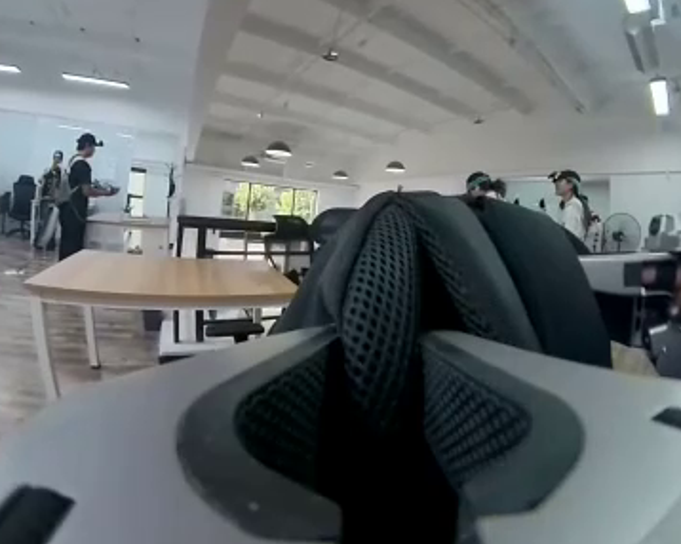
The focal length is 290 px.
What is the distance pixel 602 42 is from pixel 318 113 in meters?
6.017

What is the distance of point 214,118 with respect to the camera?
6.500 meters

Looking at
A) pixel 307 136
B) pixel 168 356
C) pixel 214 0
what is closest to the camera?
pixel 214 0

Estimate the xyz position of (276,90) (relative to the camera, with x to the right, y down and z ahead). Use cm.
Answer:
(-143.4, -370.7, 517.5)

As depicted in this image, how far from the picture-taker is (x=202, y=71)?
72.88 inches

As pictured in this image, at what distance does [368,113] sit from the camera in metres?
5.861

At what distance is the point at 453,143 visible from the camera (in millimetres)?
6269

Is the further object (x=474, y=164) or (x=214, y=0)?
(x=474, y=164)

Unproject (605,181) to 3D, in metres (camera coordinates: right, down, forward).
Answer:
(4.893, -1.366, 3.874)

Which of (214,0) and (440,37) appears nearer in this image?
(214,0)

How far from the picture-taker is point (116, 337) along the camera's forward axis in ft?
7.119

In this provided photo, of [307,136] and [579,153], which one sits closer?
[579,153]

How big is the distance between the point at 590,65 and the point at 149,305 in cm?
533.5

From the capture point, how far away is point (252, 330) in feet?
4.273

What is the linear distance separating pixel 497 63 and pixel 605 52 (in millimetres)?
1655

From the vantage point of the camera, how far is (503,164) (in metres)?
5.393

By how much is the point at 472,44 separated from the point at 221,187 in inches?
271.56

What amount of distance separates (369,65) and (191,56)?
3269 mm

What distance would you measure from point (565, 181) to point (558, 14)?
1993 mm

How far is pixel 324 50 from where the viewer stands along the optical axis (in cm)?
369.3

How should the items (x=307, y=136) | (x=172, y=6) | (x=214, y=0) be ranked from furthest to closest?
(x=307, y=136)
(x=172, y=6)
(x=214, y=0)

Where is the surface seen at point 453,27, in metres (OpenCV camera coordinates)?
(1.433, -3.060, 2.619)

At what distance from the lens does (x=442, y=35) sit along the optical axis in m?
2.851
